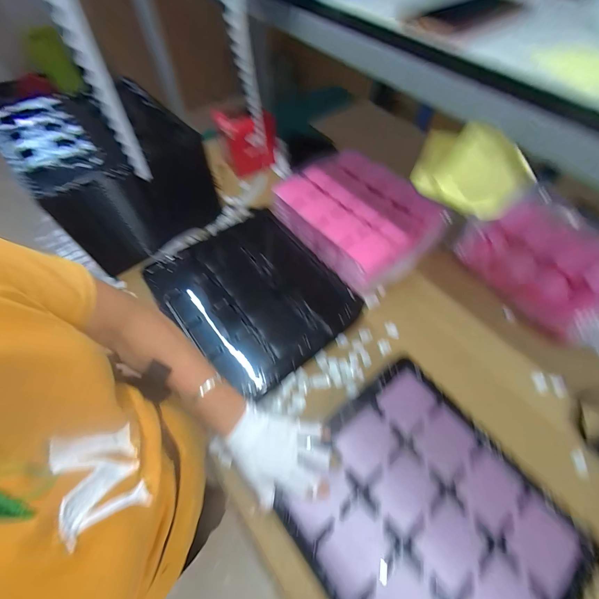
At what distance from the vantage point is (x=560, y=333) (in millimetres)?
591

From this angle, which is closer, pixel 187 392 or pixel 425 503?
pixel 187 392

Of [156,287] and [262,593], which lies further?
[262,593]

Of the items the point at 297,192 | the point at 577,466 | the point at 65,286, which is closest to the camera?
the point at 65,286

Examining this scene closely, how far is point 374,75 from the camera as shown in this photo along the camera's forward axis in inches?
12.86

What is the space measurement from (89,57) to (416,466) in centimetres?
72.9

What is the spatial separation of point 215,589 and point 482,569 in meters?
1.127

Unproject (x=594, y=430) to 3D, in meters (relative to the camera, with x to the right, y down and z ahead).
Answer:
(0.573, 0.254, 0.524)

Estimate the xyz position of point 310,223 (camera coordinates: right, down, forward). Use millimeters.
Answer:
(25, -179, 634)

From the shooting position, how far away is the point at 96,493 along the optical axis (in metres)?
0.188

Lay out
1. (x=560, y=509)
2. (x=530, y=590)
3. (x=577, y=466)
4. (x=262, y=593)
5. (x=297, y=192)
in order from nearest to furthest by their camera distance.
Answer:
(x=530, y=590), (x=560, y=509), (x=577, y=466), (x=297, y=192), (x=262, y=593)

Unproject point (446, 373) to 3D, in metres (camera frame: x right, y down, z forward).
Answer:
(0.314, 0.159, 0.576)

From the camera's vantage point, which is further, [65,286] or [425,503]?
[425,503]

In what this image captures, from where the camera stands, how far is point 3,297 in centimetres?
19.0

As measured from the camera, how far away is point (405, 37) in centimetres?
26.5

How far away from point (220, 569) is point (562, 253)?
5.077 feet

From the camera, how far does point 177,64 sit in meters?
0.874

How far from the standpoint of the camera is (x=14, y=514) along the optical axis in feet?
0.480

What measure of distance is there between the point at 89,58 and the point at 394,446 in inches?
27.36

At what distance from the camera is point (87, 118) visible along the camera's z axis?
25.34 inches

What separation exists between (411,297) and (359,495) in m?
0.422

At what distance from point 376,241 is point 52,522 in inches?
23.57

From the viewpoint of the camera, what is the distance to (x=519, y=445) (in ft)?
1.628
